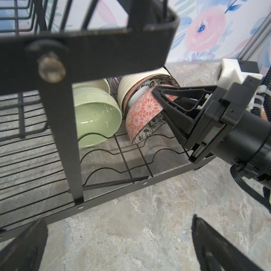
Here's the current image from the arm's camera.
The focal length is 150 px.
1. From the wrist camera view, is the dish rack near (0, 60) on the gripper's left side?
yes
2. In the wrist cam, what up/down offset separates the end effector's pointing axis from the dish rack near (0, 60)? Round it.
up: 9 centimetres
